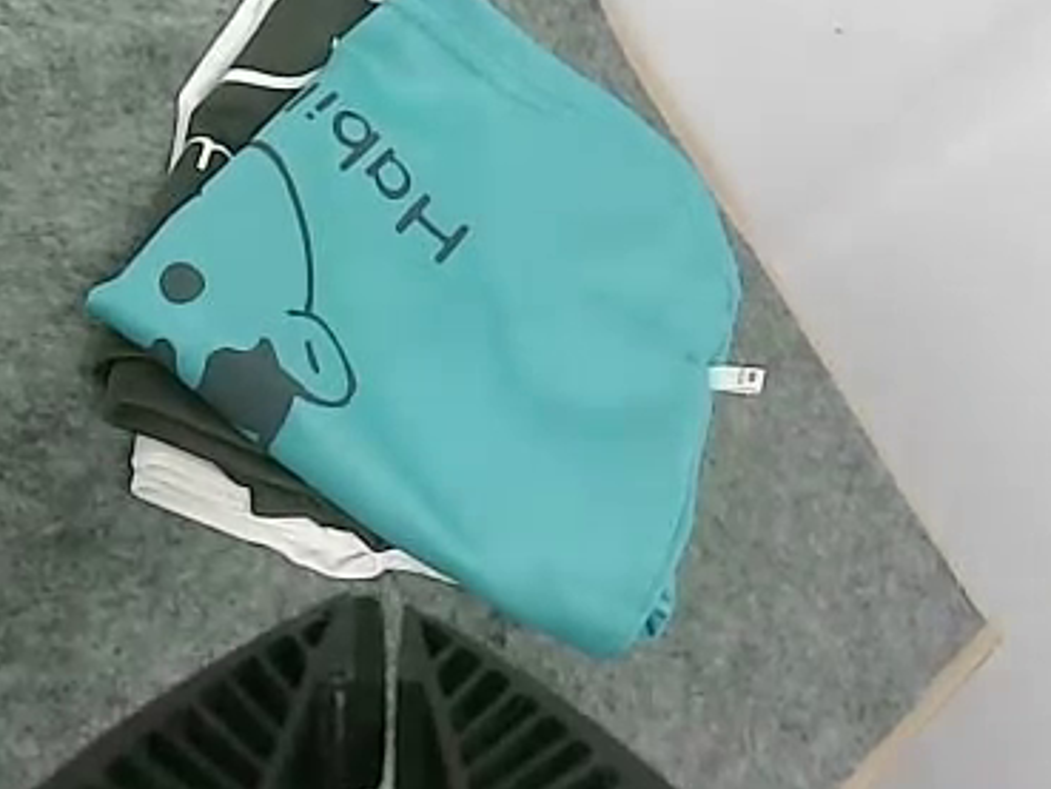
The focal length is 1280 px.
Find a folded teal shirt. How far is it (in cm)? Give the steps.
Position in the image: (442, 323)
Edges: (262, 134), (697, 475)
Apparent span = sqrt((697 - 262)**2 + (475 - 134)**2) = 553 px
Actual span ~ 13.9 cm
Distance = focal length * actual span / apparent span = 1280 * 13.9 / 553 = 32.2 cm
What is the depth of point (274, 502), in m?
0.31
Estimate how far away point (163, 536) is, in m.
0.31
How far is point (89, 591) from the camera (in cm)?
29.5
